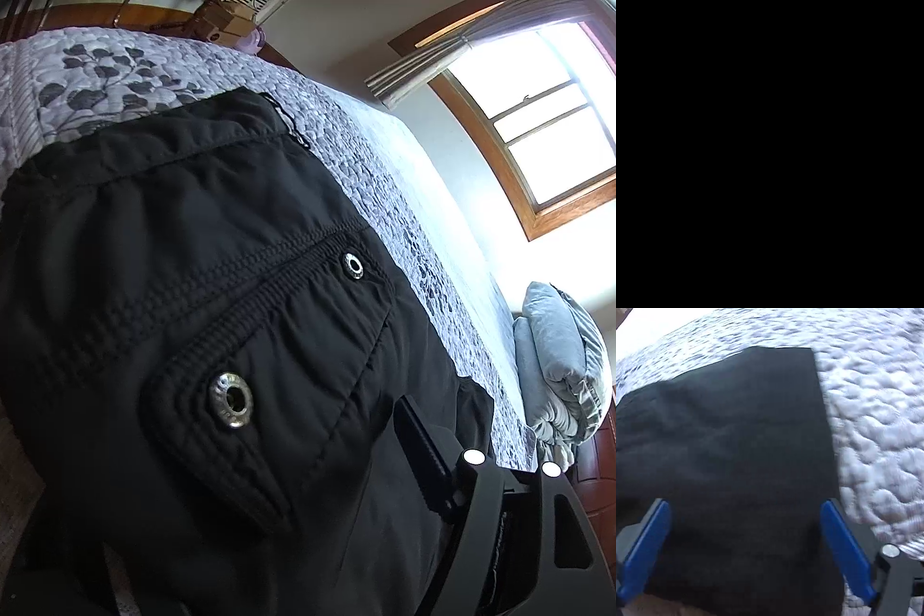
(1) Is the quilt seen at column 922, row 404 in front of the surface at column 626, row 567, as seen from the camera?
Solution: No.
(2) For this image, is the surface at column 759, row 598 less than 0.2 meters away from the camera?
Solution: Yes.
(3) How far is the surface at column 886, row 450 from me, looking through this camera?
Solution: Approximately 0.179 meters.
(4) Please identify which of the surface at column 864, row 477 and the surface at column 913, row 349 is nearest the camera.
Solution: The surface at column 864, row 477.
